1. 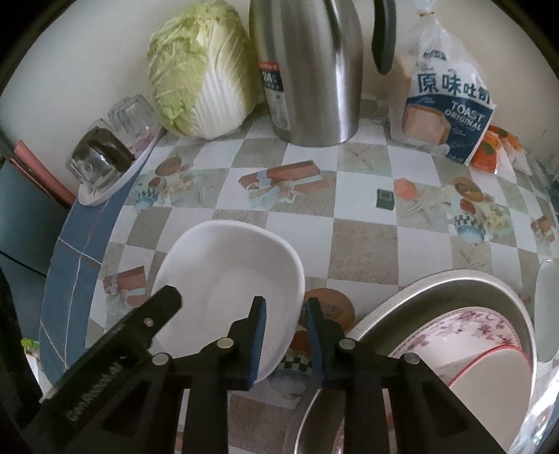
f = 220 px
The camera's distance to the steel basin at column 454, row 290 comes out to 0.110 m.
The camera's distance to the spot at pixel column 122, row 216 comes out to 0.265 m.
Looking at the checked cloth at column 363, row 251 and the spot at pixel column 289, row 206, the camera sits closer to the checked cloth at column 363, row 251.
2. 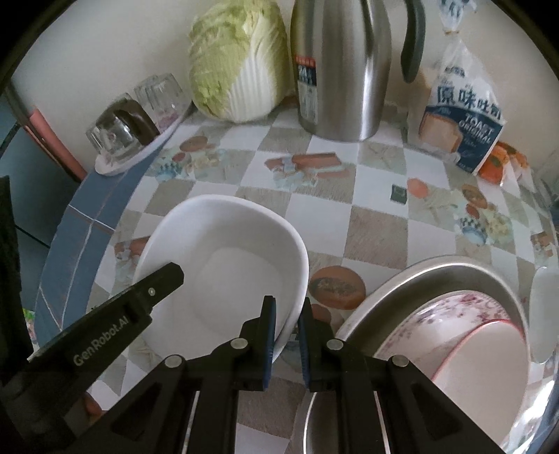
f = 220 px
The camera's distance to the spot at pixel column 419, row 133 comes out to 0.223 m.
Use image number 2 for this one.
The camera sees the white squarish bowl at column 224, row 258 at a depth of 0.179 m.
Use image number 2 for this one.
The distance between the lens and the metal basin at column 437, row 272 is 0.124 m.
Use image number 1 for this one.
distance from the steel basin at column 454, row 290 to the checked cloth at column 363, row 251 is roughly 0.095 m
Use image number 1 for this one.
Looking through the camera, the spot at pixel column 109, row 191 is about 0.288 m away.
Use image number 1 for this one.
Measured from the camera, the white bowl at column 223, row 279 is 0.201 m away.
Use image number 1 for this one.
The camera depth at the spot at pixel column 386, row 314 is 0.111 m.
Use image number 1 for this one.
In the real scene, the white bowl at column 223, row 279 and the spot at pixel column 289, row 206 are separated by 0.099 m, point to point.
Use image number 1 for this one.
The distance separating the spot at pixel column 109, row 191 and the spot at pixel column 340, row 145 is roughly 0.394 m.
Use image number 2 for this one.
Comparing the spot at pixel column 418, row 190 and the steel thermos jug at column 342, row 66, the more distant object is the spot at pixel column 418, row 190.
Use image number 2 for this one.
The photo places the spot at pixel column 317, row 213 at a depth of 0.221 m.
